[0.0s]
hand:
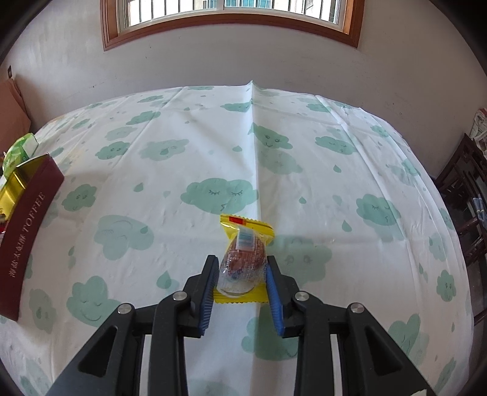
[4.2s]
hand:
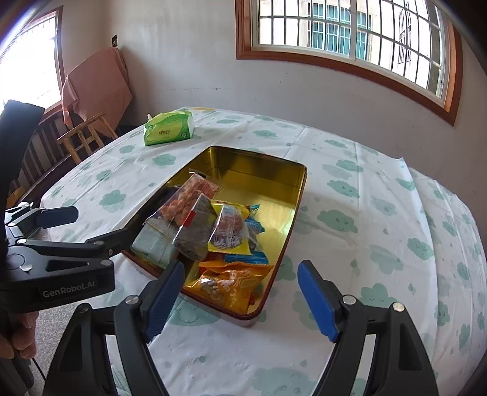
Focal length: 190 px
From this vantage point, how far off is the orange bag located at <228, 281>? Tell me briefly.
Roughly 15.3 cm.
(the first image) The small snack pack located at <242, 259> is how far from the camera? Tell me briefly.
Approximately 10.5 cm.
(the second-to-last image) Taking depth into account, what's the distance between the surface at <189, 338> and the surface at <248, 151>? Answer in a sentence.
It's about 19.7 cm.
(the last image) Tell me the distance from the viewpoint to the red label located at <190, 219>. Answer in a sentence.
It's about 17.8 cm away.
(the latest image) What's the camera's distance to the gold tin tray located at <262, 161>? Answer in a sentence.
Its depth is about 30.3 cm.
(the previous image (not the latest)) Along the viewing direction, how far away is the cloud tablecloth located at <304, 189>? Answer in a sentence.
I'd say 18.3 cm.
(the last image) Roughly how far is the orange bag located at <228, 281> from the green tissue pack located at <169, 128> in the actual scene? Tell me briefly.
About 42.6 cm apart.
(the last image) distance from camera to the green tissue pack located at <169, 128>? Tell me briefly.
Somewhere near 43.0 cm.
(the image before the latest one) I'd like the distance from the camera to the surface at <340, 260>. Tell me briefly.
Maybe 13.7 cm.
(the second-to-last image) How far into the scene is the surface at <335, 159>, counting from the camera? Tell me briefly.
Estimated at 22.0 cm.
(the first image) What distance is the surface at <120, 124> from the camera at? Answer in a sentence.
Its depth is about 27.2 cm.
